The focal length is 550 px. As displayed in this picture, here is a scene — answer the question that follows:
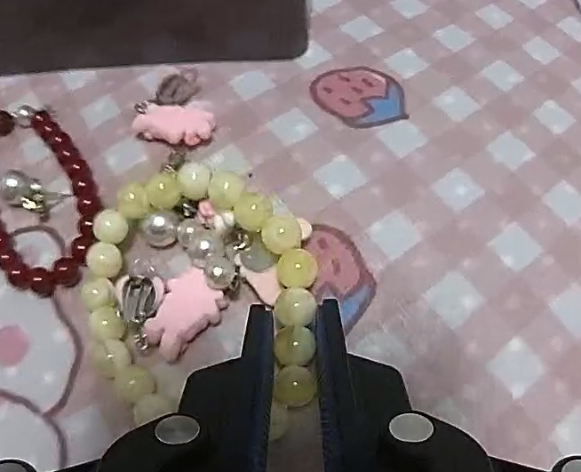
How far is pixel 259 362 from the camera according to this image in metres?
0.100

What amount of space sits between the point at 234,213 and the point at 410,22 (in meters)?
0.108

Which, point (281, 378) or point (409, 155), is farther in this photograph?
point (409, 155)

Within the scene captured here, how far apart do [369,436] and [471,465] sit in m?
0.017

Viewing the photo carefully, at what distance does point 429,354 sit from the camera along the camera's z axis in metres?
0.131

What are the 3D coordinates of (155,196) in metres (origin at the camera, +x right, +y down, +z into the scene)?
(-0.037, -0.011, 0.149)

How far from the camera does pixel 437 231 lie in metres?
0.149

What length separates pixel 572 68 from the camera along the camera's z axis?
17.8cm

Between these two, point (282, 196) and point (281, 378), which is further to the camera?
point (282, 196)

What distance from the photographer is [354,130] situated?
0.169m

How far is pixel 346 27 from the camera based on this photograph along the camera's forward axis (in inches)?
7.68

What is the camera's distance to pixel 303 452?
0.398ft

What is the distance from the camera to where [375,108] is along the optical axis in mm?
173

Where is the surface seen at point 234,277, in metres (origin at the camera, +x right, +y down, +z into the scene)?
(-0.014, 0.011, 0.140)

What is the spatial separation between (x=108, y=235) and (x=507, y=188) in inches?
4.52

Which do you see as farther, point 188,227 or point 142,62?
point 142,62

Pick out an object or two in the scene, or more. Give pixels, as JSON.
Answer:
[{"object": "yellow-green bead bracelet", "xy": [202, 194]}]

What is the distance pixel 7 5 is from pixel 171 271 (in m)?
0.117
